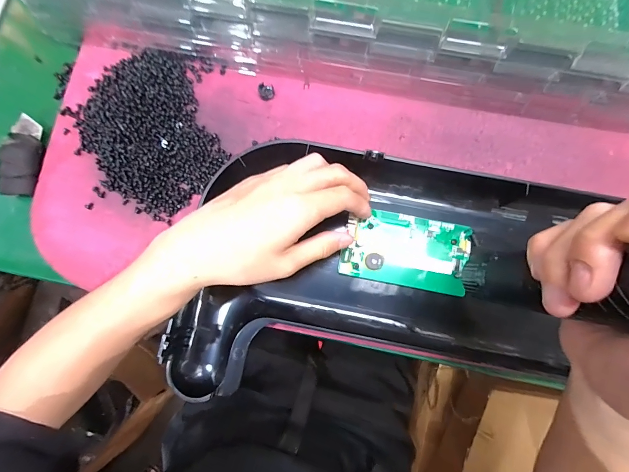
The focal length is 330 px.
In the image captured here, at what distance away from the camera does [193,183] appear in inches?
11.41

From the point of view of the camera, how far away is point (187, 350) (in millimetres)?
260

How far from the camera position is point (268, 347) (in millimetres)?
494

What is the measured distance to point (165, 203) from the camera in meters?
0.289

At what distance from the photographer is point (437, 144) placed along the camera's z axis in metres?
0.301

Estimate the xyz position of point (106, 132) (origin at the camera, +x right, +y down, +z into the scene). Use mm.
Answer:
(-182, -90, 285)

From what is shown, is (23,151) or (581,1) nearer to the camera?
(581,1)

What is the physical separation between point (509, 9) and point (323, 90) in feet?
0.527

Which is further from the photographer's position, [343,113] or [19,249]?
[19,249]

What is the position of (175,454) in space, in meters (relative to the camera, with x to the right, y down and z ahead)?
(-0.183, 0.288, 0.430)

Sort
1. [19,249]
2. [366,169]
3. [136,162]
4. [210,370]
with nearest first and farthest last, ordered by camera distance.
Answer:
[210,370]
[136,162]
[366,169]
[19,249]

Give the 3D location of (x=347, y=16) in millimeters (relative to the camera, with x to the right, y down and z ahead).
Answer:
(27, -175, 261)

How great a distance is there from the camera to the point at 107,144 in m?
0.285

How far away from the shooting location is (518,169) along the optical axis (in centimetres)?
29.7

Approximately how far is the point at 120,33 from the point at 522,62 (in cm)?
35.4

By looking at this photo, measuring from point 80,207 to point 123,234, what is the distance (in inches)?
1.62

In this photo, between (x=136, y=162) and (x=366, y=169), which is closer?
(x=136, y=162)

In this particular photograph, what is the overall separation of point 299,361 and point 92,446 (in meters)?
0.859

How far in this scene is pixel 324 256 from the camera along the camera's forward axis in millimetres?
247

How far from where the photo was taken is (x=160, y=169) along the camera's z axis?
28.6 centimetres

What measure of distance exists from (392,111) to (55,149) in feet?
1.002

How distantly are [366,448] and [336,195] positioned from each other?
353 mm

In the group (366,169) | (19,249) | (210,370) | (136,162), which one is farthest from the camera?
(19,249)
